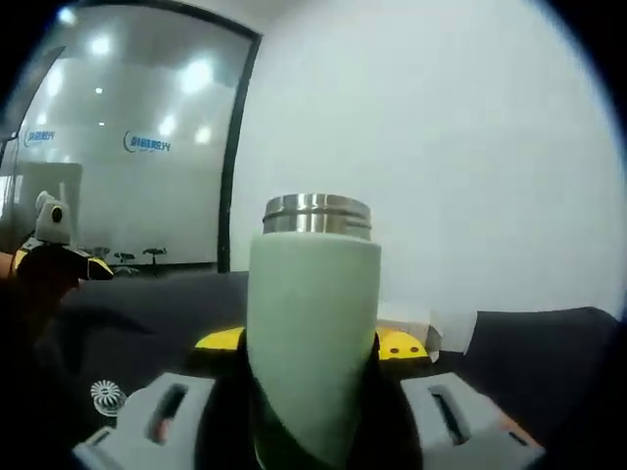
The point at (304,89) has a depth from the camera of 66 cm.
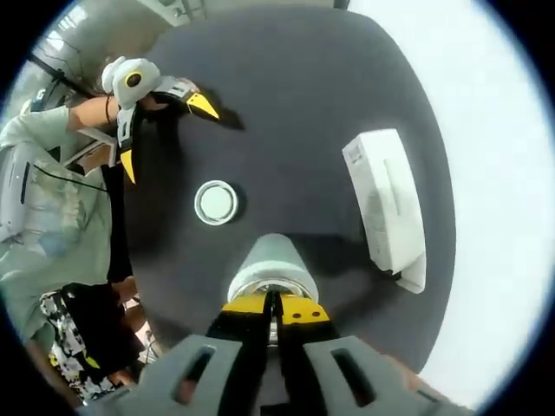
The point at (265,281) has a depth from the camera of 11 cm.
